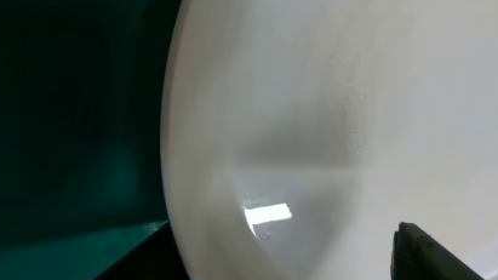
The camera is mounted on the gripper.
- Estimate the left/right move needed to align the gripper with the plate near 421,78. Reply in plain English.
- 3.9 cm to the right.
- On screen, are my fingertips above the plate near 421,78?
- No.
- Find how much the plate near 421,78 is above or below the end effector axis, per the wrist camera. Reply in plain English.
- You need 2.7 cm up.
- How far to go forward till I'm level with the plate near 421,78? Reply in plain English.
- 3.7 cm.
